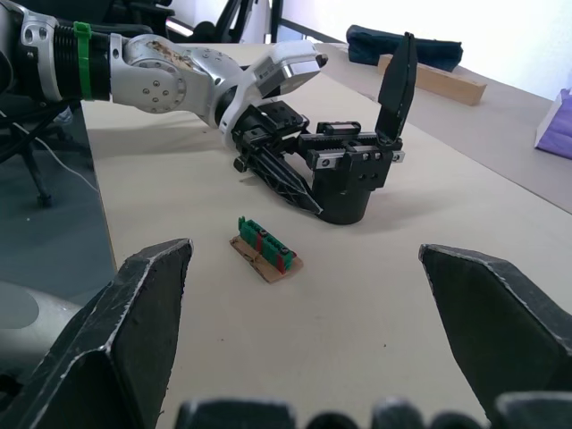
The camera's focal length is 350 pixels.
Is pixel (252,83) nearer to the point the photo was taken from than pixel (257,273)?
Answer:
no
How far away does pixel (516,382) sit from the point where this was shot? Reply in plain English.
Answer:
Pixel (516,382) is at a depth of 66 mm.
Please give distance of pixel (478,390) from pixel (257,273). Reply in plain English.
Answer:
The Euclidean distance from pixel (478,390) to pixel (257,273) measures 162 mm.
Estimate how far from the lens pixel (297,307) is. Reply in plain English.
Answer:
The z-distance from the camera to pixel (297,307) is 209 mm.
